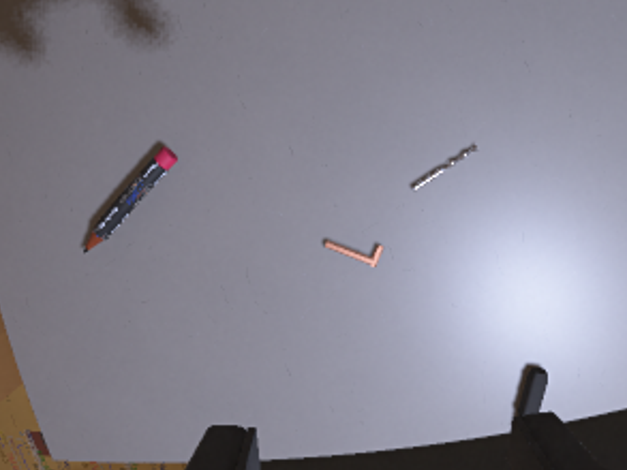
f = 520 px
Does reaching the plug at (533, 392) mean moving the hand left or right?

Right

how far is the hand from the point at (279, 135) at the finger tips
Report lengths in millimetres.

~276 mm

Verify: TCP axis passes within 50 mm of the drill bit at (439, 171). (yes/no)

No

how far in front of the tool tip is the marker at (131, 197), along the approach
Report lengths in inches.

~10.0 in

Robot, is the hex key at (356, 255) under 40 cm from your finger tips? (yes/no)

Yes

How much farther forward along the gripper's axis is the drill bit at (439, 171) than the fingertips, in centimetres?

~25.4 cm

